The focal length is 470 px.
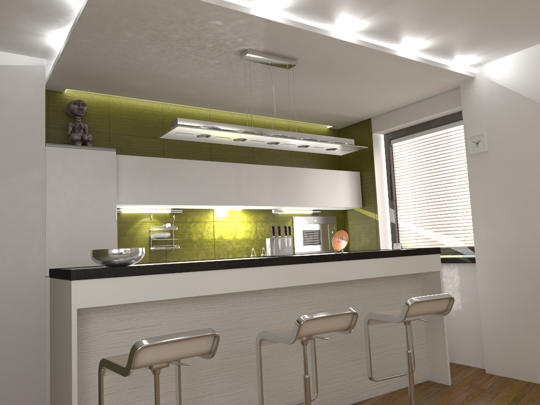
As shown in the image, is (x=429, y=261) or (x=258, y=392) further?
(x=429, y=261)

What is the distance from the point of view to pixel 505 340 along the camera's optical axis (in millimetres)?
4021

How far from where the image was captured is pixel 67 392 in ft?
7.79

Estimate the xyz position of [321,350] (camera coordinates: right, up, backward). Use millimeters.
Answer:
(376, -1085, -3419)

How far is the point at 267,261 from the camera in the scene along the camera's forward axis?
118 inches

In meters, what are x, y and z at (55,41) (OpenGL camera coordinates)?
(-1.55, 1.16, -3.37)

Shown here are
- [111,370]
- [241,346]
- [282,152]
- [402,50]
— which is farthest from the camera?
[282,152]

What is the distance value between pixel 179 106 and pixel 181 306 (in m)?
2.53

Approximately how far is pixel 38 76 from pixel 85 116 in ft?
2.18

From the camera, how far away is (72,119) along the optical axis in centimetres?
418

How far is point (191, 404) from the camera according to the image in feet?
9.28

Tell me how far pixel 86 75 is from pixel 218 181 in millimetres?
1491

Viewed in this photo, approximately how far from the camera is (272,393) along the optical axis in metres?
3.15

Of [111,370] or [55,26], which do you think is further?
[55,26]

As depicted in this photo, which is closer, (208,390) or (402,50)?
(208,390)

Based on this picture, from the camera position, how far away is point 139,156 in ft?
13.6

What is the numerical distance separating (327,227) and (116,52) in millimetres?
3228

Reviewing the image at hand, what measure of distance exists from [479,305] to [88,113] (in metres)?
4.01

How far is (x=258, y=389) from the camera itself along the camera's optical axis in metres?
2.61

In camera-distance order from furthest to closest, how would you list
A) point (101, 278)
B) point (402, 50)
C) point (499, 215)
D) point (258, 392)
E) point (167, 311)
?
point (499, 215) > point (402, 50) > point (167, 311) > point (258, 392) > point (101, 278)

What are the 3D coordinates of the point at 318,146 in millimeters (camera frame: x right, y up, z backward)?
(385, 448, -3729)

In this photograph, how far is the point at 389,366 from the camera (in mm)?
3785

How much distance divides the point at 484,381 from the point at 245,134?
2.88 metres
